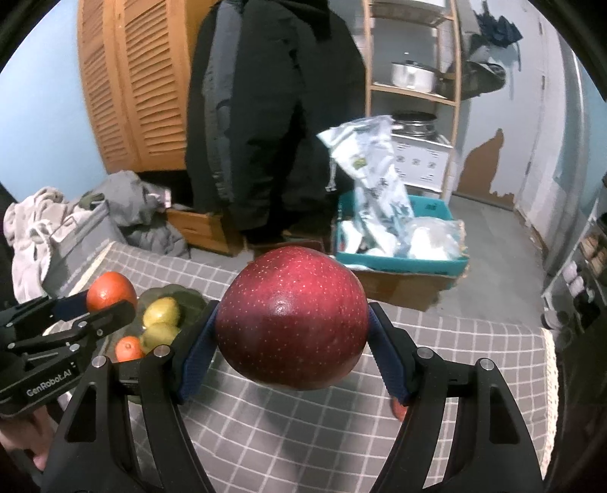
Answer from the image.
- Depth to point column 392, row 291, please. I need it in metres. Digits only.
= 0.570
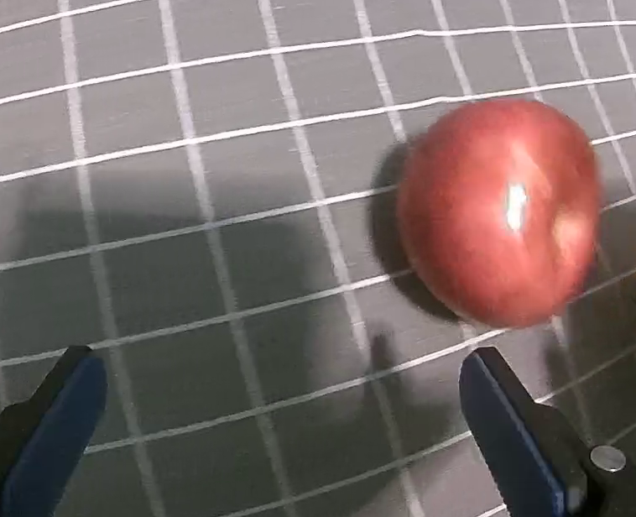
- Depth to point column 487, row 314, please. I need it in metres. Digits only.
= 0.147
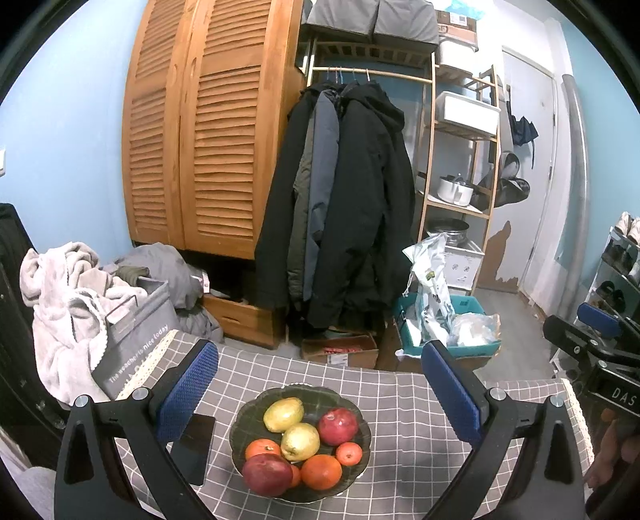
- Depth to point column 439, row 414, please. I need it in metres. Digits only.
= 0.411
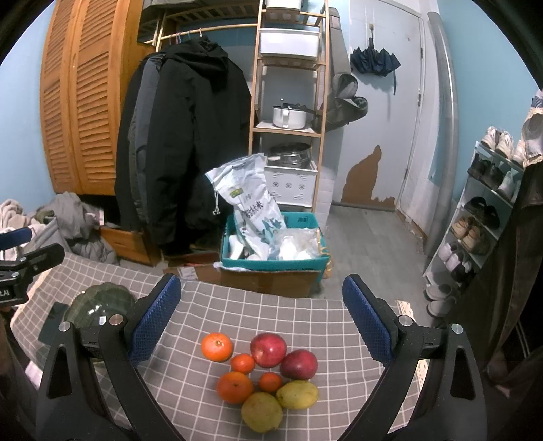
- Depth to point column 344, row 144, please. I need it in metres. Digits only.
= 1.485
